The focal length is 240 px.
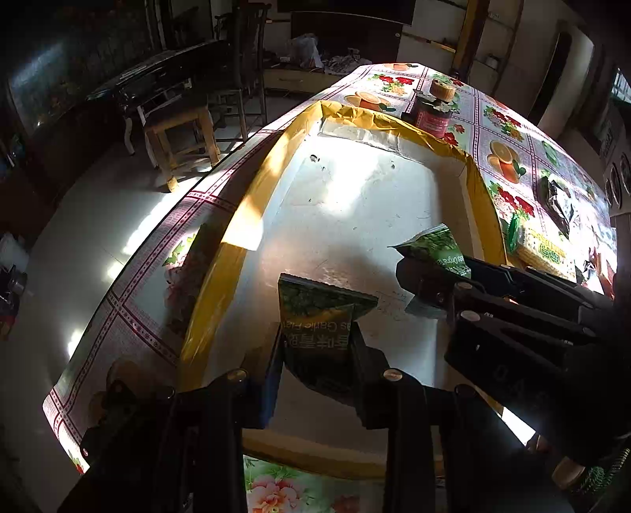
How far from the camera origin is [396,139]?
237 mm

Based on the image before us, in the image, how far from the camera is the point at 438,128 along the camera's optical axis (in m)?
0.27

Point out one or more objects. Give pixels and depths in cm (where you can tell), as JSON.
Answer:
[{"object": "wooden stool", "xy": [182, 142], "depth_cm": 132.8}, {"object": "silver foil bag", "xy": [559, 201]}, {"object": "green-and-yellow garlic pea packet", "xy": [319, 315], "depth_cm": 11.1}]

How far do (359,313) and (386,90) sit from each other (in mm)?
456

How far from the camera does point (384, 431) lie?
12.0cm

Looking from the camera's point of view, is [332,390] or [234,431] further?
[332,390]

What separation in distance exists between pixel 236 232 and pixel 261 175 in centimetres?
4.5

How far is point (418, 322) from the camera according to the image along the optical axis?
0.519 feet

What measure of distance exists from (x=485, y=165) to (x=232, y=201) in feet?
1.14

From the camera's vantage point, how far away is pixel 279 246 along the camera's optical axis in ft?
0.59

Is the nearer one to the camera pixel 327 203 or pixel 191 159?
pixel 327 203

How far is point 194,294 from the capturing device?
0.15 meters

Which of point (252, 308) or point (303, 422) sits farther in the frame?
point (252, 308)

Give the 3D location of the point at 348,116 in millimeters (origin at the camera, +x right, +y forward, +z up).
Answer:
(36, 225, 161)

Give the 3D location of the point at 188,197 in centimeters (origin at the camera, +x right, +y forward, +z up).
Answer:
(-12.1, 20.5, 6.5)

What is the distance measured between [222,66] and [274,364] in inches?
64.62

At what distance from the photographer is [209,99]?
109.1 centimetres

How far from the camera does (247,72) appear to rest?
40.80 inches
